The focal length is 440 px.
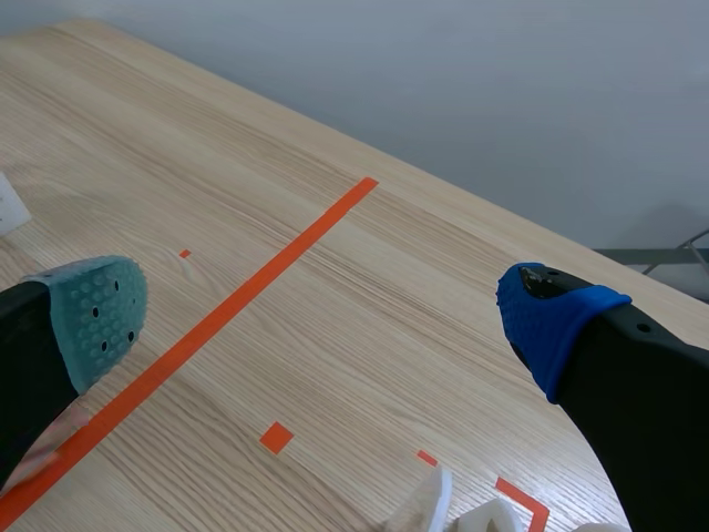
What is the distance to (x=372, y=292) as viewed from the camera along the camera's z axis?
0.447 meters

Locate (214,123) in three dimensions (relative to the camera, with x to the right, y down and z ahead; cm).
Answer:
(-20.7, -19.7, 60.6)

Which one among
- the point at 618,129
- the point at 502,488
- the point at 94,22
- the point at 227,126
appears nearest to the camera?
the point at 502,488

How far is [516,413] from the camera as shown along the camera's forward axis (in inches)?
14.88

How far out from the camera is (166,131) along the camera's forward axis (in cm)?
58.3

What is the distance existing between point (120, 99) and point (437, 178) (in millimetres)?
469

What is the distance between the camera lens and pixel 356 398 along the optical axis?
37.1 centimetres

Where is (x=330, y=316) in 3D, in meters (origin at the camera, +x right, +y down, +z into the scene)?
(-0.030, 0.051, 0.422)

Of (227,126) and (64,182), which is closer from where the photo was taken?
(64,182)

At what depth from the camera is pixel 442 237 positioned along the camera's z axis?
0.510 meters

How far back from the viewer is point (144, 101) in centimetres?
62.3

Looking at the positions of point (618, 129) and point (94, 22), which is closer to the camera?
point (94, 22)

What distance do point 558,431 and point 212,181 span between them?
45.8 cm

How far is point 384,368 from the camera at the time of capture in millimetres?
392

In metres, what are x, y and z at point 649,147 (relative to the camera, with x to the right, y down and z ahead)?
(0.793, -0.320, 1.179)

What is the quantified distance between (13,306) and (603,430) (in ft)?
0.366

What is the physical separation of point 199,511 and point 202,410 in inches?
2.92

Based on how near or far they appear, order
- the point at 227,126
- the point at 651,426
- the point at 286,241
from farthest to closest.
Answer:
1. the point at 227,126
2. the point at 286,241
3. the point at 651,426

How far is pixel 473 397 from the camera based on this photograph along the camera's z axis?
1.258ft

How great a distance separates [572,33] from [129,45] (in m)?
0.869

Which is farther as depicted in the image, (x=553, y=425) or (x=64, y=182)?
(x=64, y=182)

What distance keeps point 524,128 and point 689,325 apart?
29.39 inches

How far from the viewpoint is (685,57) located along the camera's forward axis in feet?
3.207
